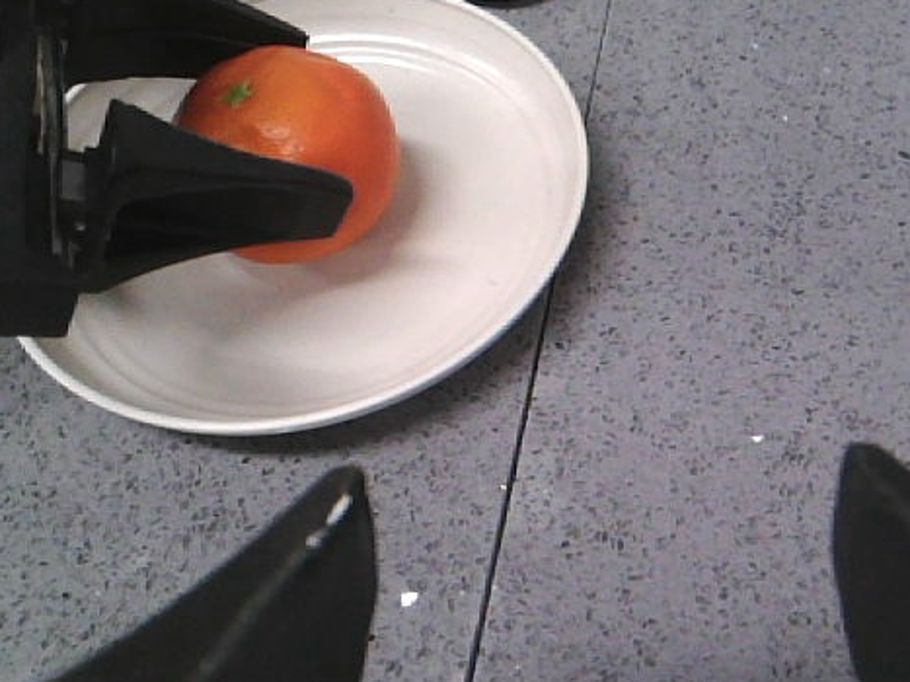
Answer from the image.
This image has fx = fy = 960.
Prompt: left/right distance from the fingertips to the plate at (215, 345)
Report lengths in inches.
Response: 5.1 inches left

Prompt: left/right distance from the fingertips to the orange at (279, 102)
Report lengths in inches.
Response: 3.9 inches left

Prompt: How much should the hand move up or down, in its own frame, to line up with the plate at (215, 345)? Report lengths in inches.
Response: 2.6 inches down

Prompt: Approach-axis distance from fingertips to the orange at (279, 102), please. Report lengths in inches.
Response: approximately 7.4 inches

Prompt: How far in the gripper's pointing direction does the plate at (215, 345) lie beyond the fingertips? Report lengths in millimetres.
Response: approximately 192 millimetres

